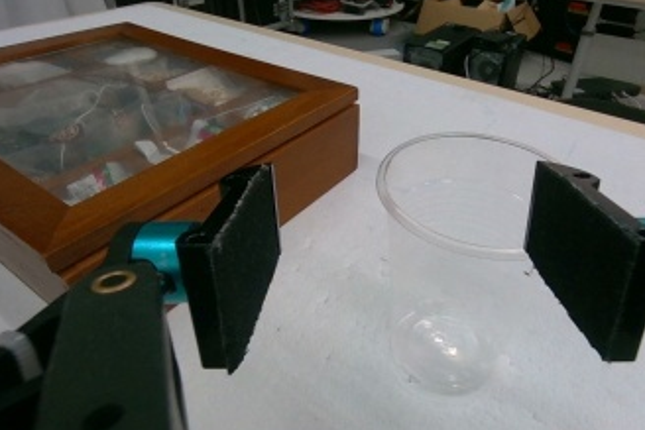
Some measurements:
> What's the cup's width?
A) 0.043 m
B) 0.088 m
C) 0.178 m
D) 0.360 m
A) 0.043 m
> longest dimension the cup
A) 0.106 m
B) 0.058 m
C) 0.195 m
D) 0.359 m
A) 0.106 m
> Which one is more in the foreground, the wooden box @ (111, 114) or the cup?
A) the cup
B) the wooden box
A) the cup
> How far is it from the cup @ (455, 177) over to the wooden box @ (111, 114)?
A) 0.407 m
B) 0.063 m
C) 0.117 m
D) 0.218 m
D) 0.218 m
